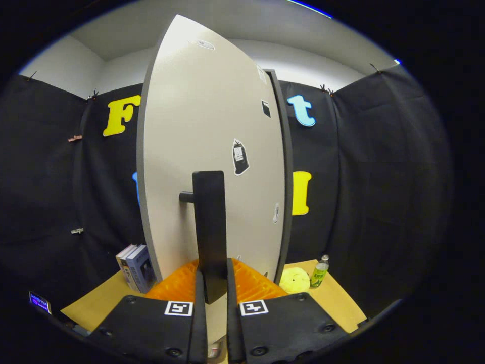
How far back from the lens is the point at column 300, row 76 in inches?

39.4 inches.

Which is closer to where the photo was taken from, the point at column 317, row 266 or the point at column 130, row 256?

The point at column 130, row 256.

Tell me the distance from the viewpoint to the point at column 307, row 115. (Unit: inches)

37.9 inches.

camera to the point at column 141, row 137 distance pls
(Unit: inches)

4.1 inches.

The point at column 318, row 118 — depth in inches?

38.7 inches.

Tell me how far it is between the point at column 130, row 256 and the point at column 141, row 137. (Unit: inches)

23.7 inches.

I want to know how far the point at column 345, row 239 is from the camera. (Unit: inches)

35.3 inches.

